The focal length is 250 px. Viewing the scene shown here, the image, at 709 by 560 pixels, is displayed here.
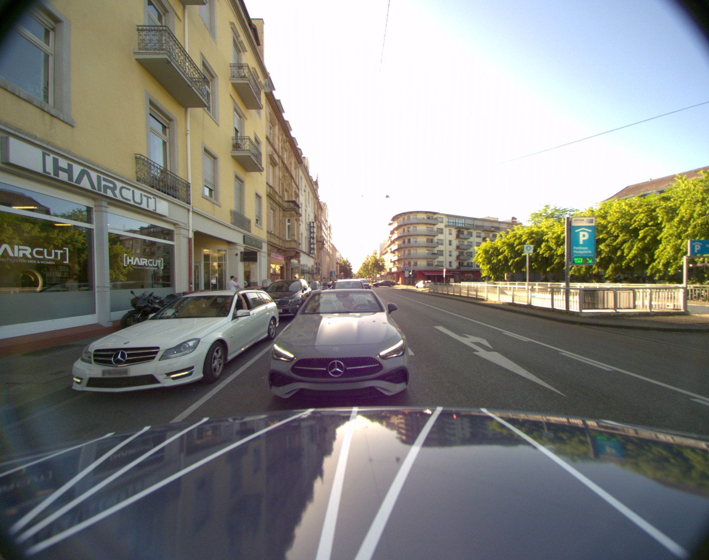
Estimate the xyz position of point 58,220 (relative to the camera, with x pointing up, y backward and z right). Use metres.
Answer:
(1.47, -5.92, -7.07)

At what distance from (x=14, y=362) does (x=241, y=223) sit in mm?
11189

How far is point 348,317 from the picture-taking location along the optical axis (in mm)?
5062

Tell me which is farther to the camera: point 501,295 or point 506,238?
point 506,238

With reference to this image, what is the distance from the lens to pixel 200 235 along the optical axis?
36.3 ft

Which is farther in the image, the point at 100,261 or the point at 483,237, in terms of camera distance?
the point at 483,237

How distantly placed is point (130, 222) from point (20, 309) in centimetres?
355

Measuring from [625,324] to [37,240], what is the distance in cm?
2145

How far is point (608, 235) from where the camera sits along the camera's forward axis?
19.5 meters

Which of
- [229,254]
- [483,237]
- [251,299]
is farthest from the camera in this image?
[483,237]

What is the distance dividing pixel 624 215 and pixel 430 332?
71.6 ft

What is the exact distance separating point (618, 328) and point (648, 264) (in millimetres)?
17170

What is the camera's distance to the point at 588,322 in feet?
29.6

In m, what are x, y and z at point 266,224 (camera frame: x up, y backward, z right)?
(4.44, -18.95, -6.84)

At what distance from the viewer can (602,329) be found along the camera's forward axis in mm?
8053

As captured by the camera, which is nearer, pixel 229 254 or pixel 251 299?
pixel 251 299

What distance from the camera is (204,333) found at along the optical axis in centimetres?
415

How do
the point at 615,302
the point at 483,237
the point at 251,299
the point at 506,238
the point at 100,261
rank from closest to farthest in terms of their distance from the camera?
the point at 251,299 < the point at 100,261 < the point at 615,302 < the point at 506,238 < the point at 483,237

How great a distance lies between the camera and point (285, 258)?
23749 mm

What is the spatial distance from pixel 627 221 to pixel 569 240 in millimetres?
13781

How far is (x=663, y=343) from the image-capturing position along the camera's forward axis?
6.59 m

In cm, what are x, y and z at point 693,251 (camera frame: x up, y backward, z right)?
(119, -950, 1287)

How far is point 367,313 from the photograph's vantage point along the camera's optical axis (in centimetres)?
541
